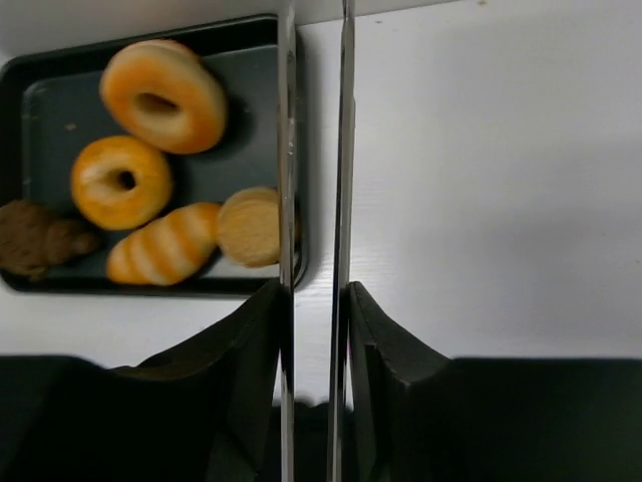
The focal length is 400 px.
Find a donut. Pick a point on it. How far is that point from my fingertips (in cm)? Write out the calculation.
Where the fingertips would meet: pixel (314, 288), depth ≈ 14.9 cm
Donut: pixel (121, 176), depth ≈ 36.7 cm
Forward = object depth - fingertip depth = 36.7 - 14.9 = 21.8 cm
Right of the fingertips ≈ -18.9 cm
Down from the fingertips ≈ -7.7 cm
Distance = √(forward² + right² + down²) = √(21.8² + (-18.9)² + (-7.7)²) = 29.9 cm
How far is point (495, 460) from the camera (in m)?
0.03
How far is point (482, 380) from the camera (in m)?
0.03
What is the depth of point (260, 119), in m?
0.35
